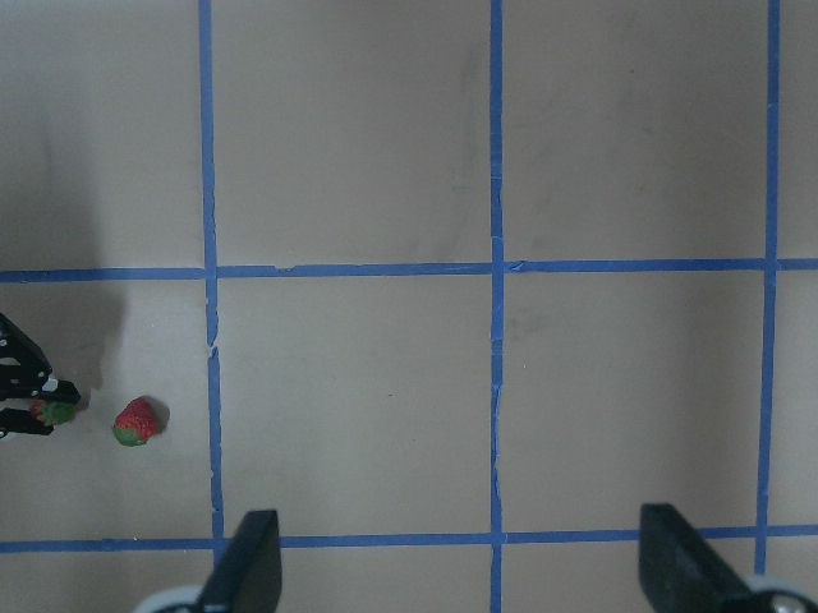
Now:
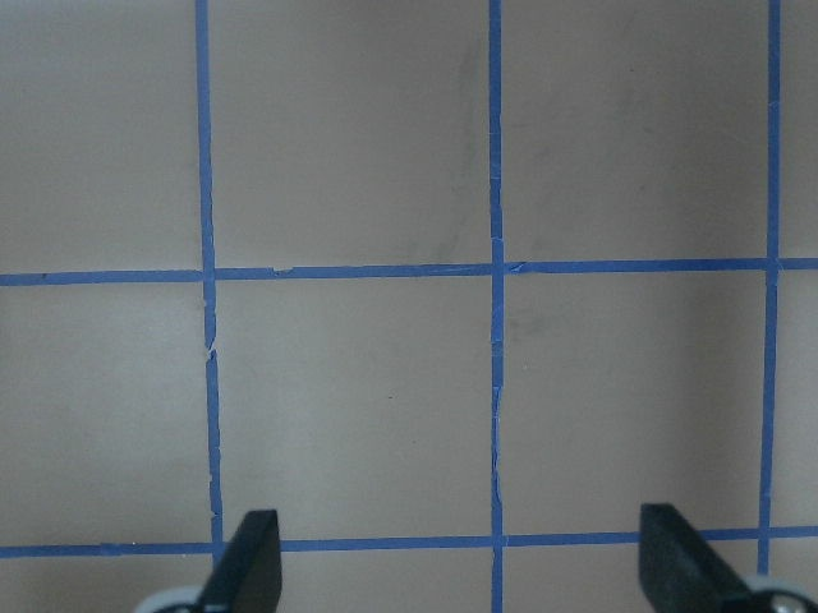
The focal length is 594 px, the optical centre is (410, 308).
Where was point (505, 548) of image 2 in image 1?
[504, 545]
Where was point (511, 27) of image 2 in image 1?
[513, 28]
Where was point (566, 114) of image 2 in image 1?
[567, 114]
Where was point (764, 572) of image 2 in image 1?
[762, 571]
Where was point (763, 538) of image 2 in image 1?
[761, 536]
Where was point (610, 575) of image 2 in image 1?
[608, 573]
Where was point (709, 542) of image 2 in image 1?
[708, 540]
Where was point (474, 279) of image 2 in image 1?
[475, 277]
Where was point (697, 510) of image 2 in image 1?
[695, 508]
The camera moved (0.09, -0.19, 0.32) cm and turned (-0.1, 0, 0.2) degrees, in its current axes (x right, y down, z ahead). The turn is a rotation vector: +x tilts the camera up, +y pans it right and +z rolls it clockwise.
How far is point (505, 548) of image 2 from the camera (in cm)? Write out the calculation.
Same point in image 1: (504, 545)
Lens distortion: small
With the camera's turn undone = (504, 545) rotated by (0.1, 0, -0.2) degrees = (505, 543)
Disparity in y = 543 - 548 = -5 px, too small to triangulate
Depth by eye ≈ 52.2 cm
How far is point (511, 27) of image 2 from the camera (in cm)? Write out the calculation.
Same point in image 1: (513, 28)
Lens distortion: small
With the camera's turn undone = (513, 28) rotated by (0.1, 0, -0.2) degrees = (512, 26)
Disparity in x = 512 - 511 = 1 px, too small to triangulate
Depth by eye ≈ 49.0 cm
